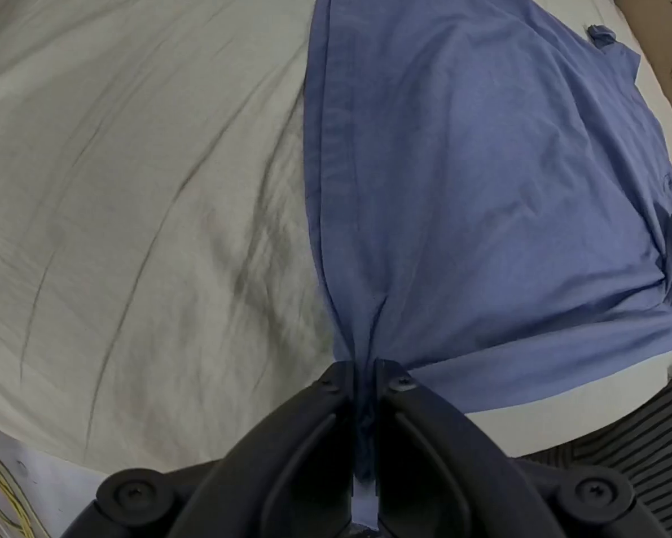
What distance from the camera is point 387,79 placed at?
193 mm

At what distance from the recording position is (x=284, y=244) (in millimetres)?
169

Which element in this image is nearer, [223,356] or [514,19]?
[223,356]

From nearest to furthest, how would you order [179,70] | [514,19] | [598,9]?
[179,70], [514,19], [598,9]

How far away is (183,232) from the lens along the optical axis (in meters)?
0.156

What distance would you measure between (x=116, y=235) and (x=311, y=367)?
12.5 centimetres

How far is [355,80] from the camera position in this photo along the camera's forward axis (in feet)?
0.620

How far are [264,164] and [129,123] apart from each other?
9.0cm

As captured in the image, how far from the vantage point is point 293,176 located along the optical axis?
175 mm

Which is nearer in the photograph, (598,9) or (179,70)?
(179,70)

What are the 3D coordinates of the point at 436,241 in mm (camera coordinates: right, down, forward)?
(59, -16, 180)

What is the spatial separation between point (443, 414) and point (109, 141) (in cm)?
20.9

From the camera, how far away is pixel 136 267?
14.8cm

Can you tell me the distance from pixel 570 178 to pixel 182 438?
0.324 meters

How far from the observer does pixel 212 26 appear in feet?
0.570

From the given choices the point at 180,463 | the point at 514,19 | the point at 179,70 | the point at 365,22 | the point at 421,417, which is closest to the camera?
the point at 421,417

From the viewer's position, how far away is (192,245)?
0.515ft

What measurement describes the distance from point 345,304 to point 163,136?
140 mm

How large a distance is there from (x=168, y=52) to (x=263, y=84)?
7.4cm

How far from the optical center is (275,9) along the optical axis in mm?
187

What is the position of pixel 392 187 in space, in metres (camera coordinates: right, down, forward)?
(0.033, -0.047, 0.179)

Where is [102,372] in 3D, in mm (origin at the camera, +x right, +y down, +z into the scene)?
(-123, 57, 136)

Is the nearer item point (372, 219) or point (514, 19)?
point (372, 219)
